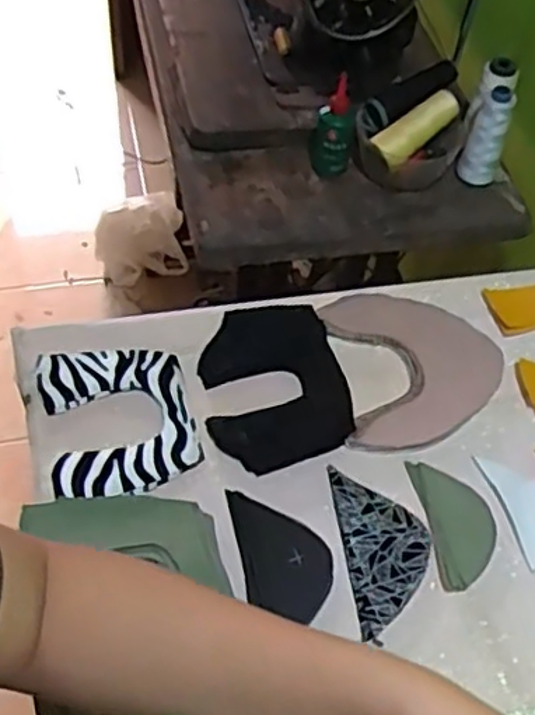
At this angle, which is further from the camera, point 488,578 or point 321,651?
point 488,578

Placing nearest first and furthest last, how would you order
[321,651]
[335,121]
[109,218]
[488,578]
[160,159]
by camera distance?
[321,651] → [488,578] → [335,121] → [109,218] → [160,159]

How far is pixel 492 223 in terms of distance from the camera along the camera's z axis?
0.926 m

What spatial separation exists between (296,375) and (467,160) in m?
0.355

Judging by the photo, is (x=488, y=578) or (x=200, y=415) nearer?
(x=488, y=578)

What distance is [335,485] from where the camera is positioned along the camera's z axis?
0.684 meters

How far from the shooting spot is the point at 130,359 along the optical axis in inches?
29.43

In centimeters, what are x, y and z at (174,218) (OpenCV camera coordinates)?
(-19.0, -28.4, 166.9)

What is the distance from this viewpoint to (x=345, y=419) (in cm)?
72.2

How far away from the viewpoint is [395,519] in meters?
0.669

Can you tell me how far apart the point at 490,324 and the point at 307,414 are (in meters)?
0.221

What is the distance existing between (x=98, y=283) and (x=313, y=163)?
92.2 centimetres

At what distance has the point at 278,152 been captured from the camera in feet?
3.144

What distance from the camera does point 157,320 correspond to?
0.770m

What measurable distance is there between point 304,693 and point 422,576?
0.340 metres

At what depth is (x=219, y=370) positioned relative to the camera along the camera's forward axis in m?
0.753

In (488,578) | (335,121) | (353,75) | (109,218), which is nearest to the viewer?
(488,578)

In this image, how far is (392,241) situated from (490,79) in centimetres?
20.2

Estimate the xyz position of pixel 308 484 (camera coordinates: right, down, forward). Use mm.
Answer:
(35, 108, 687)

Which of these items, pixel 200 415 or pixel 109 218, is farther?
pixel 109 218

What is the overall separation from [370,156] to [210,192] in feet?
0.599

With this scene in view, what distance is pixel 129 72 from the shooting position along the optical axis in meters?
2.199

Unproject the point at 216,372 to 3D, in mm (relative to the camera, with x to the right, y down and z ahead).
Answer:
(-48, 14, 754)
